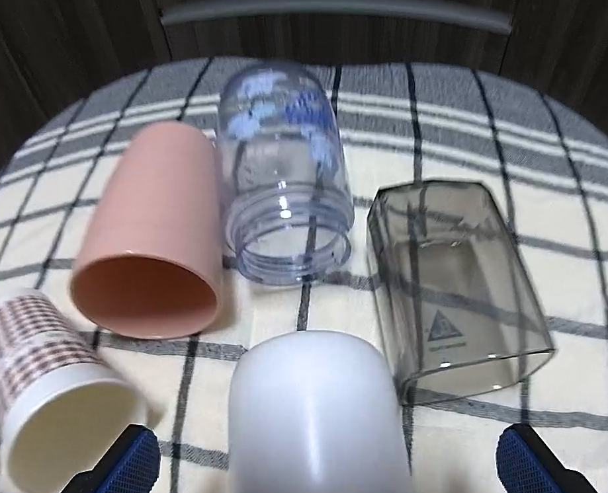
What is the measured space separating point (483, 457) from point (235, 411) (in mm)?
119

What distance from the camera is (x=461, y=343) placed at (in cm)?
13.7

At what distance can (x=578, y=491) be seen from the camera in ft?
0.199

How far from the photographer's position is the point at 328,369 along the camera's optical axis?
13.2cm

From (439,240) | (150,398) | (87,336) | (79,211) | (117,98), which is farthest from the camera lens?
(117,98)

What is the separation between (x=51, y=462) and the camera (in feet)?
0.454

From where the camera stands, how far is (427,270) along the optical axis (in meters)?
0.158

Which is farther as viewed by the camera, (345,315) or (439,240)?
(345,315)

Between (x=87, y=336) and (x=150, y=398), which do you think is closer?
(x=150, y=398)

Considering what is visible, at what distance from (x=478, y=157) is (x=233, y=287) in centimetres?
19.0

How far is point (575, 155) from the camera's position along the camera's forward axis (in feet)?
0.878

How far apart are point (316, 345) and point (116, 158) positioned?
24.8 centimetres

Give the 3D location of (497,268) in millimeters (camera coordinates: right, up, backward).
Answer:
(80, -7, -156)

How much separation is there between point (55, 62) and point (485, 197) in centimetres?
89.6

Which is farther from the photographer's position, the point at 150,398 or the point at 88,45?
the point at 88,45

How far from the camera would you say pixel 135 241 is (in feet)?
0.516

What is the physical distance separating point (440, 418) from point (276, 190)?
13.2 centimetres

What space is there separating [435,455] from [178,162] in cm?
19.1

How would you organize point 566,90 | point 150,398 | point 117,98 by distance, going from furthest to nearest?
point 566,90 → point 117,98 → point 150,398

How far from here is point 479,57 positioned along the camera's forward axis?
61.5cm

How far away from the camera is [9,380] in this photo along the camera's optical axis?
0.132 meters

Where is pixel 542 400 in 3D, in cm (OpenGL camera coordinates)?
(12.2, -7.5, -17.1)

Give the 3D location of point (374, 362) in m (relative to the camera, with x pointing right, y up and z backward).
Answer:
(0.025, -0.042, -0.141)
